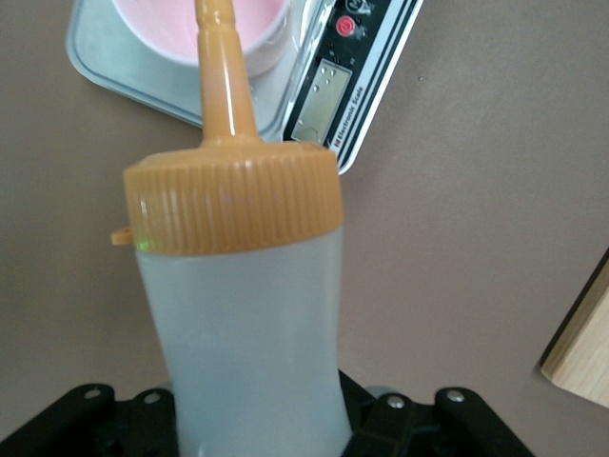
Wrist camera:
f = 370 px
Between the orange cap located at x=233, y=205 and point x=23, y=28, which is nearer the lens?
Answer: the orange cap located at x=233, y=205
What depth does the camera see the sauce bottle located at x=247, y=333 at?
Answer: 8.1 cm
What is the depth value of point x=141, y=425?
Answer: 9.6 cm
the depth at point x=249, y=207?
Answer: 7.1 cm
